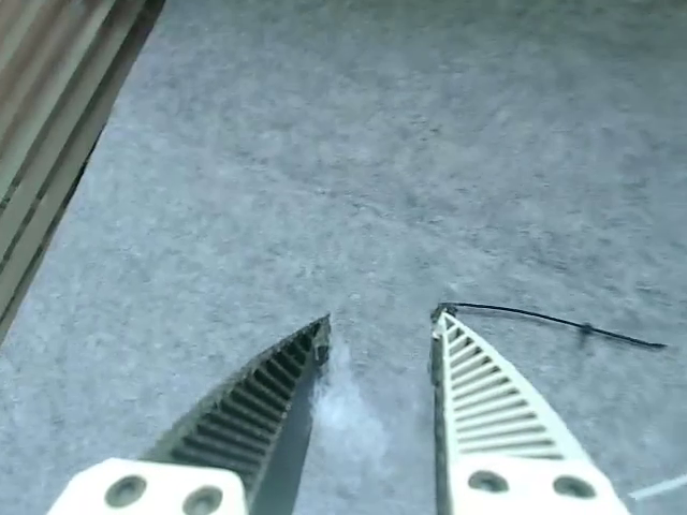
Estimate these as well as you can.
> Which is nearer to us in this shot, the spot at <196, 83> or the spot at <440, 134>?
The spot at <440, 134> is nearer.
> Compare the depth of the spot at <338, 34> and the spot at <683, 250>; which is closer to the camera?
That's the spot at <683, 250>.
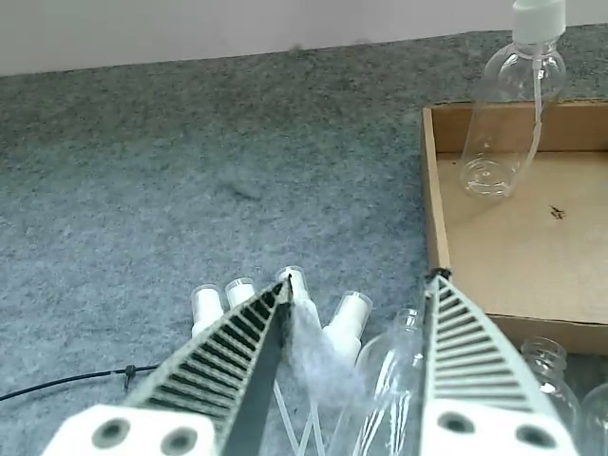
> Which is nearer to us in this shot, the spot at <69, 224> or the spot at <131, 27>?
The spot at <69, 224> is nearer.
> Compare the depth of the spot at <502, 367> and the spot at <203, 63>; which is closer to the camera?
That's the spot at <502, 367>.
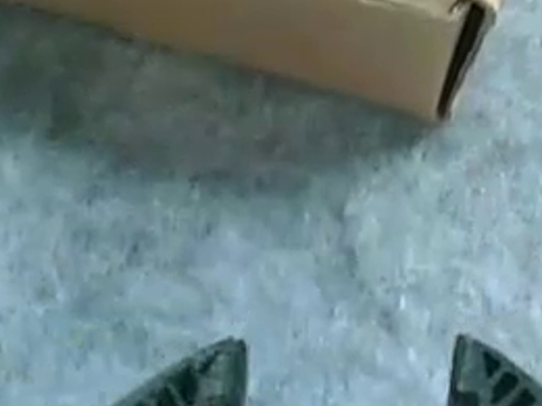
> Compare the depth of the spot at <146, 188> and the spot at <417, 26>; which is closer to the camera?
That's the spot at <417, 26>.
